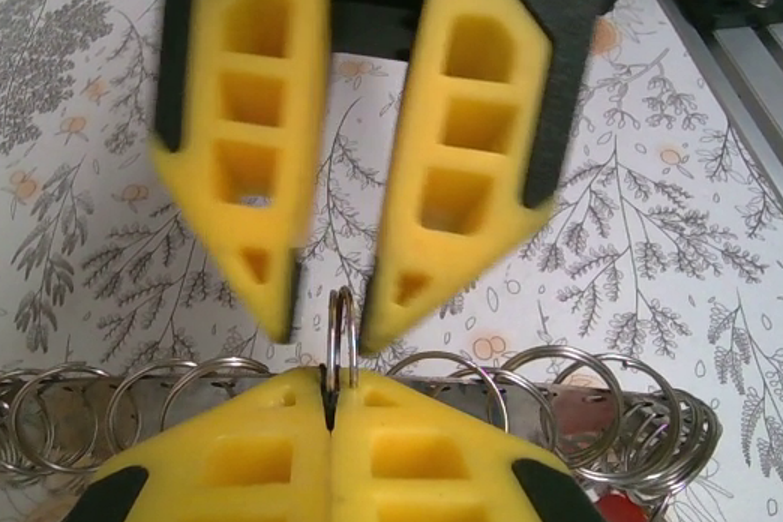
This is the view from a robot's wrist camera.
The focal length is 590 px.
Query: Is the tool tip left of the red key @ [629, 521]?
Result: Yes.
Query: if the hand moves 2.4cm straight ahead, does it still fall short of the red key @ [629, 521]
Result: Yes.
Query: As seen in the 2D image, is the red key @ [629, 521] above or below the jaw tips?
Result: Below.
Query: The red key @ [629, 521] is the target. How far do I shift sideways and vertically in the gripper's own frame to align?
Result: 9.5cm to the right, 10.2cm down.
